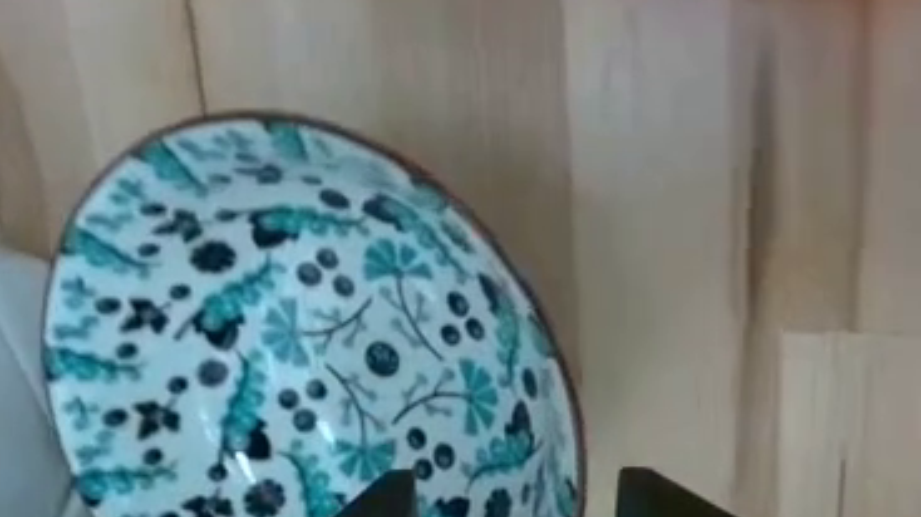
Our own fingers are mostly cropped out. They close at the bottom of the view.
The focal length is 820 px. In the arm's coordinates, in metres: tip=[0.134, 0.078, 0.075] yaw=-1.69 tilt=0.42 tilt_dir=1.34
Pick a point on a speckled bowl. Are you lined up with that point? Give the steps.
Speckled bowl: at (317, 380)
Going straight down, the gripper lands at: (655, 349)
Offset right in the picture ≈ -0.081 m
Offset up in the picture ≈ -0.014 m
Picture right, in the arm's axes = (cos(yaw), sin(yaw)) = (cos(-1.69), sin(-1.69)) = (-0.119, -0.993)
Picture up, in the arm's axes = (-sin(yaw), cos(yaw)) = (0.993, -0.119)
Move = offset right · picture right + offset up · picture up = -0.081 · (-0.119, -0.993) + (-0.014) · (0.993, -0.119) = (-0.004, 0.082) m
Goal = tip + move = (0.134, 0.078) + (-0.004, 0.082) = (0.130, 0.160) m
Length of the move = √((-0.004)² + 0.082²) = 0.082 m
Lined up (within 0.02 m)? 0.082 ≥ 0.02, so no
